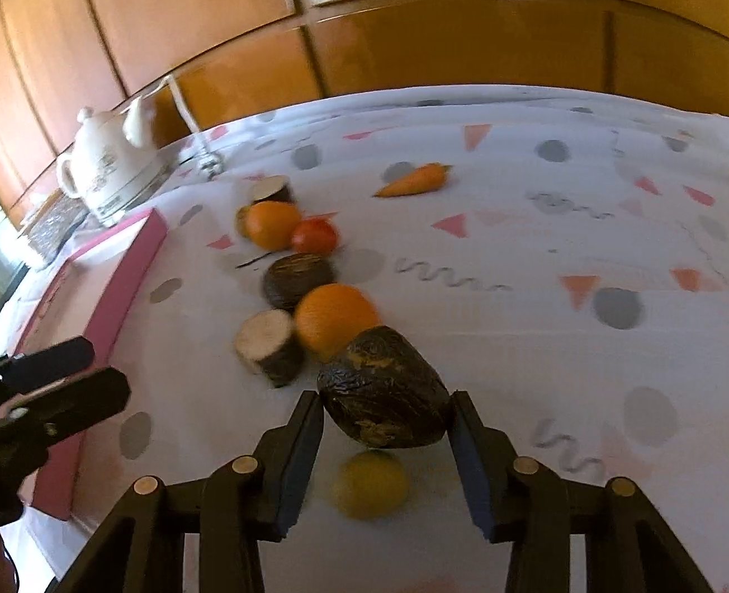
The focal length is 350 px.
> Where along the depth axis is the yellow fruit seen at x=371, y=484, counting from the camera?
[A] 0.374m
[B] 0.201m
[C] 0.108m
[C] 0.108m
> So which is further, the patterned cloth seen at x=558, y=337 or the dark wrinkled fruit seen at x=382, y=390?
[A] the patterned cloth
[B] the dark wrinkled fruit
[A] the patterned cloth
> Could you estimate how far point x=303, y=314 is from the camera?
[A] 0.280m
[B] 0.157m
[B] 0.157m
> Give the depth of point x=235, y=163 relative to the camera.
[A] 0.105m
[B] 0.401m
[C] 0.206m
[B] 0.401m
